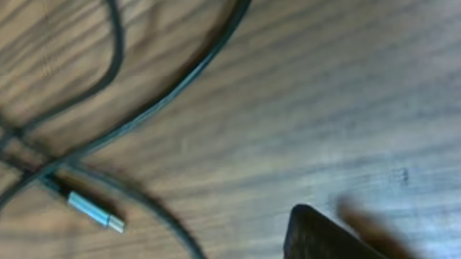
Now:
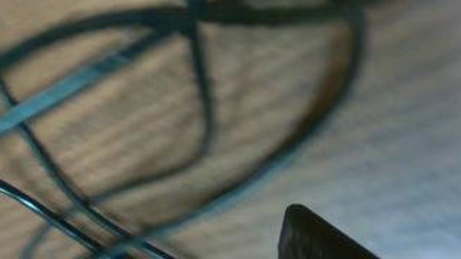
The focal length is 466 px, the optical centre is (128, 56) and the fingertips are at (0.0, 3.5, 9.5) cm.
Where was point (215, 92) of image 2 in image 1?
[126, 14]
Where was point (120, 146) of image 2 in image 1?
[45, 73]
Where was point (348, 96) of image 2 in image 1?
[252, 6]
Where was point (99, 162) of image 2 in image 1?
[25, 91]
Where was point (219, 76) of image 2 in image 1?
out of view
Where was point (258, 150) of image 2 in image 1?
[173, 65]
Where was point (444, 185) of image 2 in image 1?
[335, 82]
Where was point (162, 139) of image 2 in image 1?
[85, 62]
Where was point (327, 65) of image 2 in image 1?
out of view
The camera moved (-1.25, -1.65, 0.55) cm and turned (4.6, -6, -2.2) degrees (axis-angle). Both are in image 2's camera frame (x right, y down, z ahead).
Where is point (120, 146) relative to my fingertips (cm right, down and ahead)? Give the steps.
Same point in image 1: (45, 73)
Lens distortion: small
Without the rotation = (45, 73) rotated by (-4.6, 6, 2.2) degrees = (93, 108)
Shift in y = 108 - 146 = -38 px
Pixels from centre = 108 - 56 = 52 px
Depth = (focal length × move down - pixels from centre × move ahead) / shift = (466 × (-1.65) - 52 × 0.55) / (-38) = (-768.9 - 28.6) / (-38) = -797.5 / (-38) = 21.0 cm
Right of the camera = (x - centre x) × depth / focal length = (120 - 128) × 21.0 / 466 = -0.4 cm
Down from the camera = (y - centre y) × depth / focal length = (146 - 56) × 21.0 / 466 = 4.1 cm
From the fingertips = (right, down, depth) - fingertips = (-0.4, 4.1, 21.0) - (0.0, 3.5, 9.5) = (-0.4, 0.6, 11.5) cm
If I closed now, would that point be between the fingertips? no
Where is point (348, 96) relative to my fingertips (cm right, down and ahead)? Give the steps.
Same point in image 1: (252, 6)
Lens distortion: small
Without the rotation = (252, 6) rotated by (-4.6, 6, 2.2) degrees = (306, 48)
Shift in y = 48 - 96 = -48 px
Pixels from centre = 48 - 56 = -8 px
Depth = (focal length × move down - pixels from centre × move ahead) / shift = (466 × (-1.65) - (-8) × 0.55) / (-48) = (-768.9 - (-4.4)) / (-48) = -764.5 / (-48) = 15.9 cm
Right of the camera = (x - centre x) × depth / focal length = (348 - 128) × 15.9 / 466 = 7.5 cm
Down from the camera = (y - centre y) × depth / focal length = (96 - 56) × 15.9 / 466 = 1.4 cm
From the fingertips = (right, down, depth) - fingertips = (7.5, 1.4, 15.9) - (0.0, 3.5, 9.5) = (7.5, -2.1, 6.4) cm
If I closed now, would that point be between the fingertips? no
